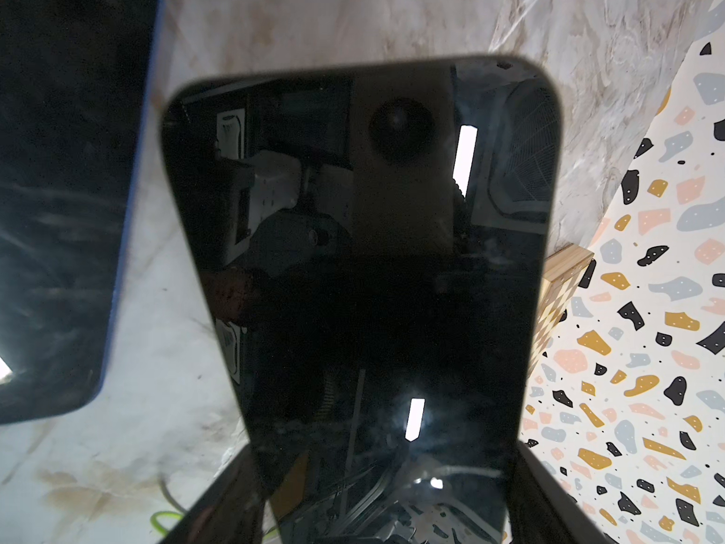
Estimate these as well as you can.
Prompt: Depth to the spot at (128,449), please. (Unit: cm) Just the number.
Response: 15.3

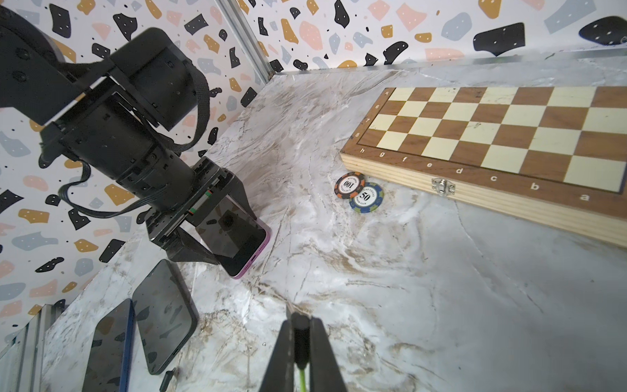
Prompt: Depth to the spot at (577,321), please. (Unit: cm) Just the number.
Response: 16.0

